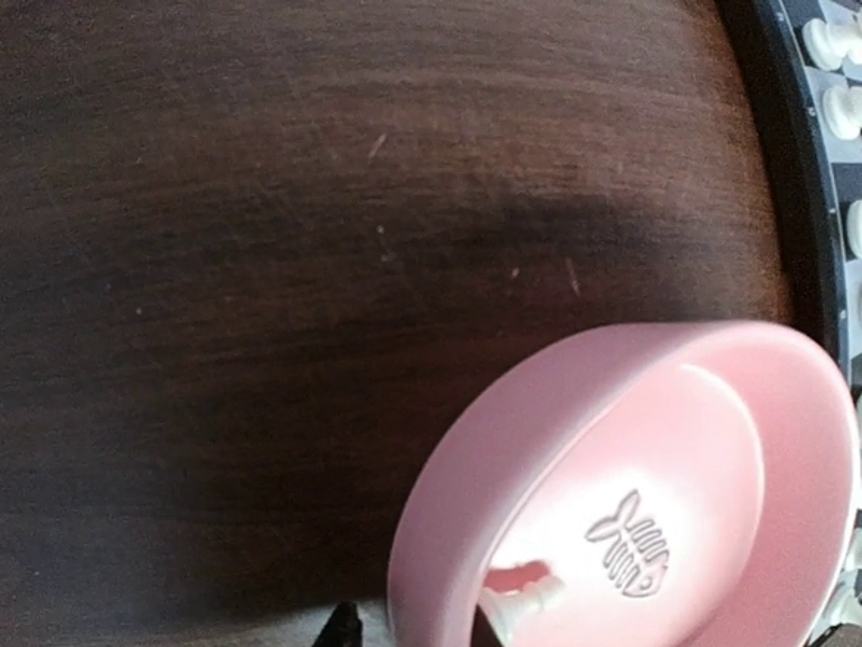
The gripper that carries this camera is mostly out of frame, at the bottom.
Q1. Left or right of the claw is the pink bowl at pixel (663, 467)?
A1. right

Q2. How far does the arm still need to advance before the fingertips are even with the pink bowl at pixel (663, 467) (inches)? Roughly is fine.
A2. 1

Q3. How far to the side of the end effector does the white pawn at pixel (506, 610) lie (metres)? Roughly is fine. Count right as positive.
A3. 0.02

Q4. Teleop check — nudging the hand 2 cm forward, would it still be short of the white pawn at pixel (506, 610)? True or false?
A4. false

